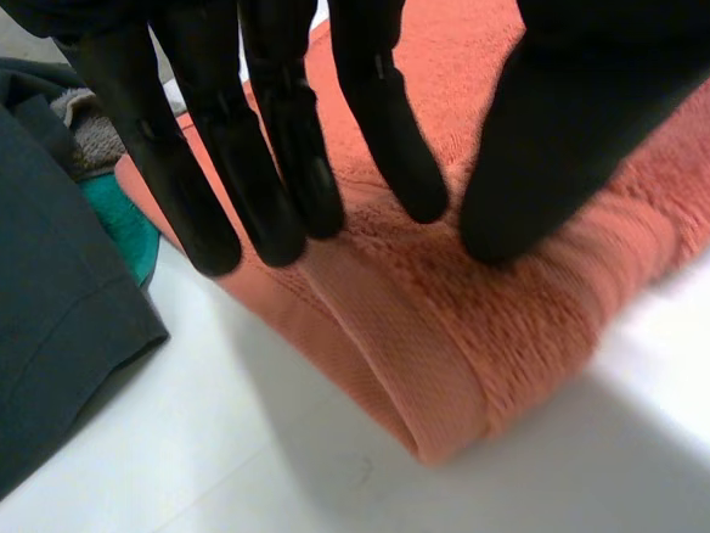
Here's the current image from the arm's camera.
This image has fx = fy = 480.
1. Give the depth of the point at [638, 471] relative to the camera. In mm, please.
Around 99 millimeters.
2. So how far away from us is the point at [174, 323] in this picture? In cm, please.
Close to 21.0 centimeters.
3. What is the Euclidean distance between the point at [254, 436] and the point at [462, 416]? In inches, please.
It comes to 2.8 inches.
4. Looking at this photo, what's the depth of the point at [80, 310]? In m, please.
Roughly 0.198 meters.
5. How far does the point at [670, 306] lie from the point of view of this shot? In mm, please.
That's 119 millimeters.
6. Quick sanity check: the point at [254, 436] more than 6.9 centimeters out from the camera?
yep
